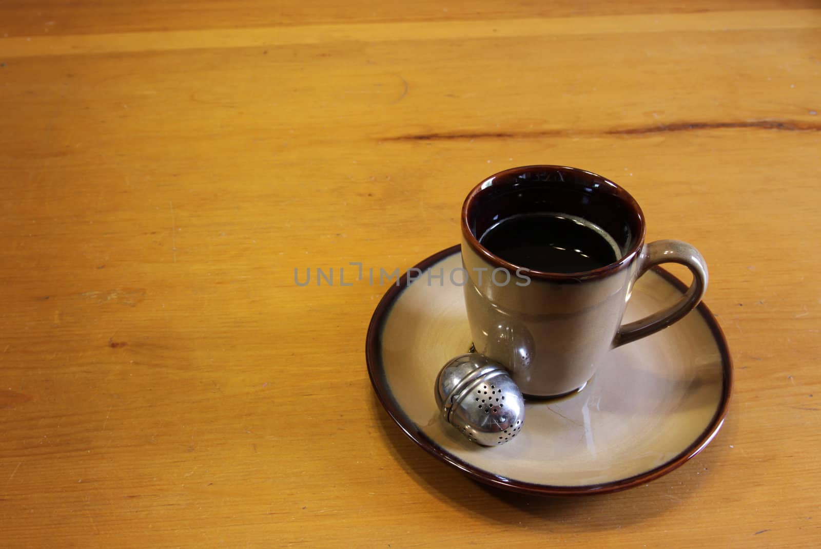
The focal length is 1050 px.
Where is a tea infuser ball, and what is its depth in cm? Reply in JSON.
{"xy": [480, 399], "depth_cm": 45.4}
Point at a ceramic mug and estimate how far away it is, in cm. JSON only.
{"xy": [562, 303], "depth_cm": 43.7}
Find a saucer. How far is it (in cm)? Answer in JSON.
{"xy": [575, 427], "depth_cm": 47.2}
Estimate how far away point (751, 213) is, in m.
0.62
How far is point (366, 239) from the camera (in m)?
0.61
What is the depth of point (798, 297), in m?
0.56
